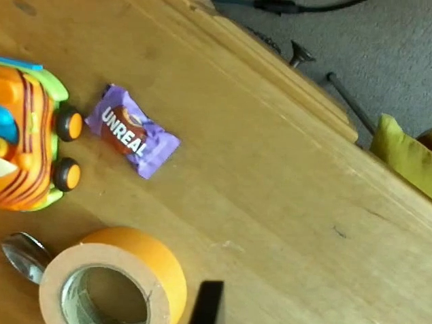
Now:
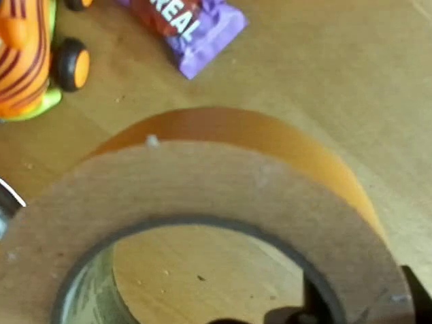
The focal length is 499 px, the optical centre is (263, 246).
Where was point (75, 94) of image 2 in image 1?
[71, 192]
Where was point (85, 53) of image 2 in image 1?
[75, 166]
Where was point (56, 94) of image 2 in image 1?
[58, 192]
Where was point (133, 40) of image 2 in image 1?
[108, 155]
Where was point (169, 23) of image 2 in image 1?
[126, 146]
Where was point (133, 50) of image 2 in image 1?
[108, 161]
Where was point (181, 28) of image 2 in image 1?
[135, 149]
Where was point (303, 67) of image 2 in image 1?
[222, 168]
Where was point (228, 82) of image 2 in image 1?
[173, 179]
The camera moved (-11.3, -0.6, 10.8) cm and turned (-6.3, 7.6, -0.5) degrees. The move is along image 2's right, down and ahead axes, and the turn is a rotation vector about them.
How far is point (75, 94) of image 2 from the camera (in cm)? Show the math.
Match in image 1: (71, 192)
Lens distortion: small
With the camera's turn undone = (71, 192) rotated by (6.3, -7.6, 0.5) degrees = (-14, 128)
Shift in x = -14 − 75 = -89 px
Pixels from centre = -14 − 263 = -277 px
Depth = (focal length × move right − pixels from centre × move ahead) / shift = (499 × (-11.3) − (-277) × 10.8) / (-89) = (-5638.7 − (-2991.6)) / (-89) = -2647.1 / (-89) = 29.7 cm
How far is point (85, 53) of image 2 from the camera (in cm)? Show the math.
Match in image 1: (75, 166)
Lens distortion: small
With the camera's turn undone = (75, 166) rotated by (6.3, -7.6, 0.5) degrees = (-10, 99)
Shift in x = -10 − 85 = -95 px
Pixels from centre = -10 − 263 = -273 px
Depth = (focal length × move right − pixels from centre × move ahead) / shift = (499 × (-11.3) − (-273) × 10.8) / (-95) = (-5638.7 − (-2948.4)) / (-95) = -2690.3 / (-95) = 28.3 cm
